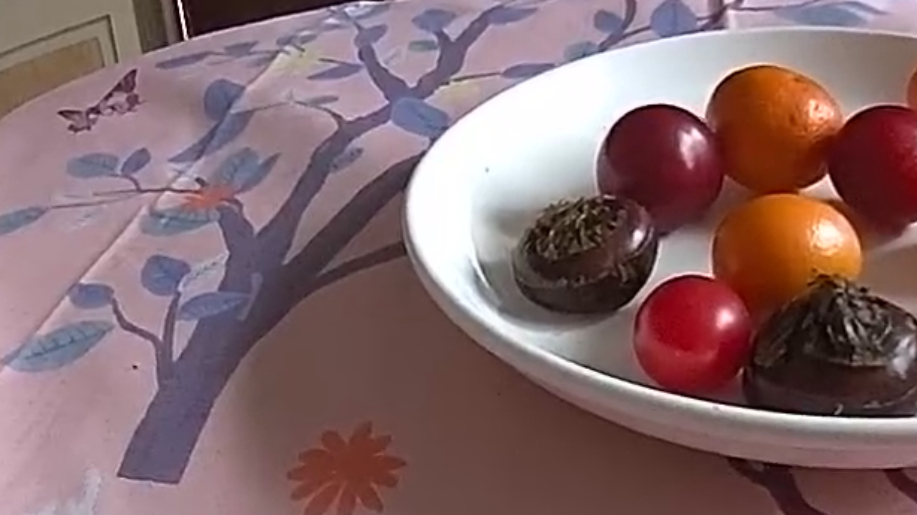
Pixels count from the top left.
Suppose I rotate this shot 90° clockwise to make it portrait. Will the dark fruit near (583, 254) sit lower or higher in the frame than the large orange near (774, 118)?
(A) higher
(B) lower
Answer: (A)
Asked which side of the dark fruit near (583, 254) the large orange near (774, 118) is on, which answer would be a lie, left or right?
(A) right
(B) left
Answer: (B)
